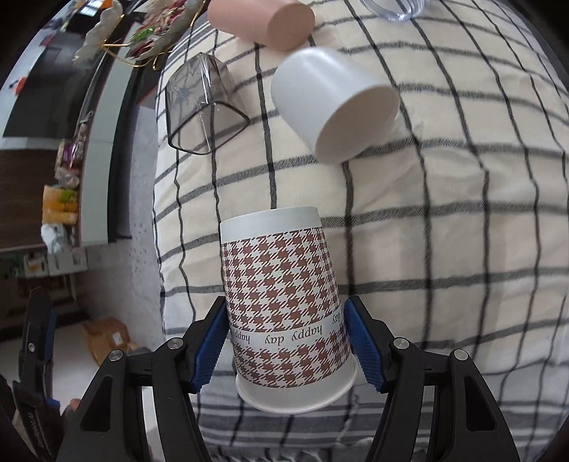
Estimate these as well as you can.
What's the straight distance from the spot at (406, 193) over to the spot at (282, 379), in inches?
Straight line: 5.3 in.

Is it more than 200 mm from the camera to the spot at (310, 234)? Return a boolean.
false

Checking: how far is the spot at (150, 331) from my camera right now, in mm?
It's about 1212 mm away.

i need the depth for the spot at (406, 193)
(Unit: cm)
Estimated at 13.3 cm.

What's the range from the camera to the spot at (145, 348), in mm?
1286 mm.

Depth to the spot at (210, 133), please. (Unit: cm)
Its depth is about 19.9 cm.

